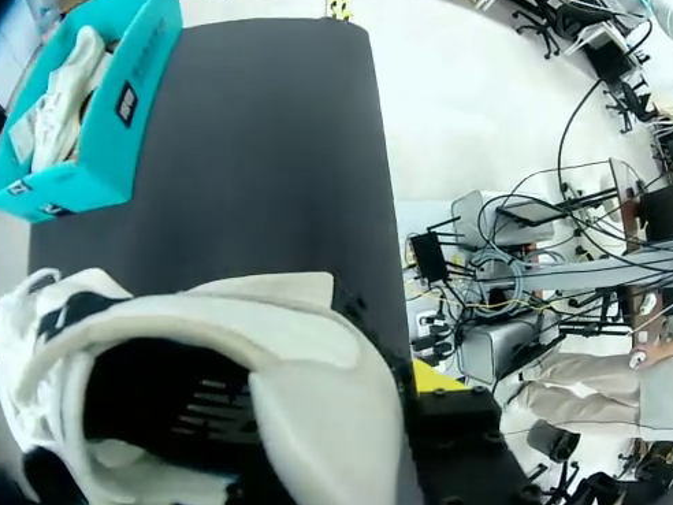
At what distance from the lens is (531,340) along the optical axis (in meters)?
0.919

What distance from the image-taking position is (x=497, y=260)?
41.71 inches

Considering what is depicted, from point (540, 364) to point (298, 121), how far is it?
4.988ft

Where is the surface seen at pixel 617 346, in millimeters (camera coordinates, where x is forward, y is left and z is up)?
(1475, -2369, -822)

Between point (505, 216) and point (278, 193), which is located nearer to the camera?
point (278, 193)

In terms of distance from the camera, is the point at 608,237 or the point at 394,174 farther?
the point at 608,237

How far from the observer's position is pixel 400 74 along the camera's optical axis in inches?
54.74

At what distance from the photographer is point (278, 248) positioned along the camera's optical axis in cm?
39.0

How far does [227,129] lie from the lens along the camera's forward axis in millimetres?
398

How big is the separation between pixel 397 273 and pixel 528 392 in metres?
1.390

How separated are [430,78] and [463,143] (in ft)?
1.522

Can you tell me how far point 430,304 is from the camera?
1.105m

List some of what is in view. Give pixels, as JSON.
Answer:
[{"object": "shoe", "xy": [309, 389]}]

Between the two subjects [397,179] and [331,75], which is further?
[397,179]

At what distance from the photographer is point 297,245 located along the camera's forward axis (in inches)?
15.57

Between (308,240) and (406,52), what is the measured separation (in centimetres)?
165.4

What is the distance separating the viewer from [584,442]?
1259 mm

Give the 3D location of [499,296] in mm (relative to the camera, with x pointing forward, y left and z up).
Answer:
(1058, -678, -184)
